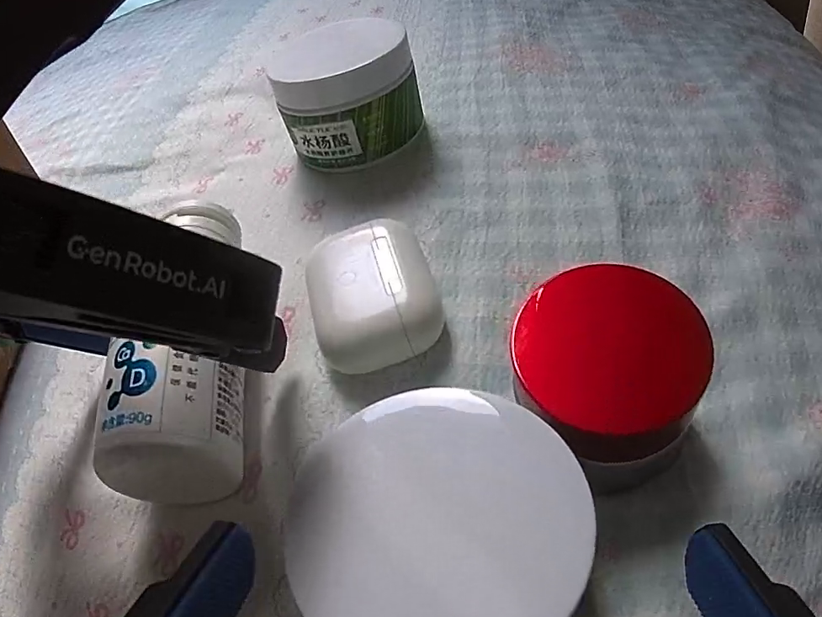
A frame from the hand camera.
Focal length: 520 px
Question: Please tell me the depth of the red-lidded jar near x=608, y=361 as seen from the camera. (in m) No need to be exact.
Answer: Roughly 0.12 m.

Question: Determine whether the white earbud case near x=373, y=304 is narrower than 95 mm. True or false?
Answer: True.

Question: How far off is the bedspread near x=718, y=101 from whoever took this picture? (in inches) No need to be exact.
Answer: Roughly 9 in.

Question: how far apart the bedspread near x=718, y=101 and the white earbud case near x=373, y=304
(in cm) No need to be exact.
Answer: Roughly 22 cm.

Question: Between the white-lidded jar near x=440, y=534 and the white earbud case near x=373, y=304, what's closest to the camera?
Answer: The white-lidded jar.

